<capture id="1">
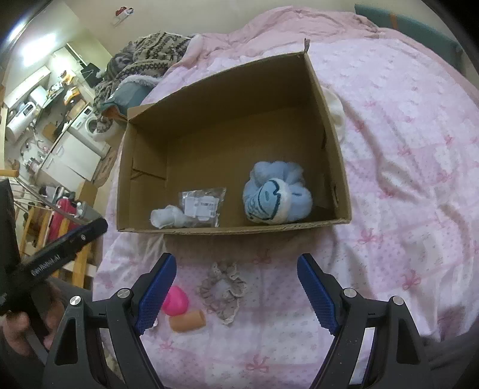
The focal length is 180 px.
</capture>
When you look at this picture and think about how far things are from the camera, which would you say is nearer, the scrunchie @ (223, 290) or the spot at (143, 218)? The scrunchie @ (223, 290).
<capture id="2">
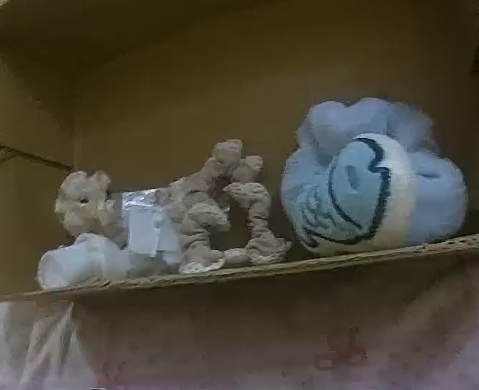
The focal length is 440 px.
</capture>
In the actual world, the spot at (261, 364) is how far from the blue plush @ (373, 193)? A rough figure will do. 10 cm.
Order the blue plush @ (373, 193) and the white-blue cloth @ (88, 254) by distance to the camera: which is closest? The blue plush.
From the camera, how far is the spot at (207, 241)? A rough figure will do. 22 cm.
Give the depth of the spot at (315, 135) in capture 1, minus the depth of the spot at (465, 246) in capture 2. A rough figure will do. 11 cm.
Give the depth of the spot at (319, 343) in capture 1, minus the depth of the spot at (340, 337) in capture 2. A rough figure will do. -6 cm.
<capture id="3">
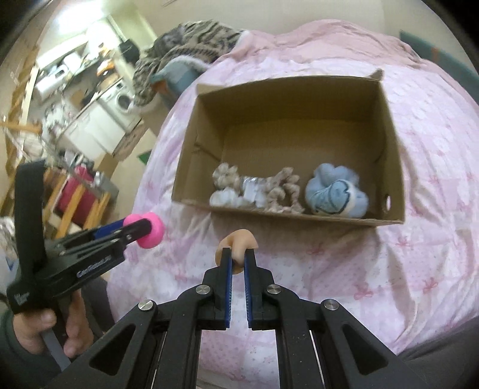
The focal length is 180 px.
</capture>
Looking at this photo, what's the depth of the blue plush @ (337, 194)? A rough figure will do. 18 cm.
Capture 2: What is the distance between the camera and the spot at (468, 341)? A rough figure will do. 16 cm.
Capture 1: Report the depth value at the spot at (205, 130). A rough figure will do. 30 cm.
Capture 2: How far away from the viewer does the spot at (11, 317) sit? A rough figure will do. 27 cm.
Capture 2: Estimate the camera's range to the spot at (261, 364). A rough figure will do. 20 cm.
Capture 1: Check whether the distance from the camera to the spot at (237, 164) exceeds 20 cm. Yes.
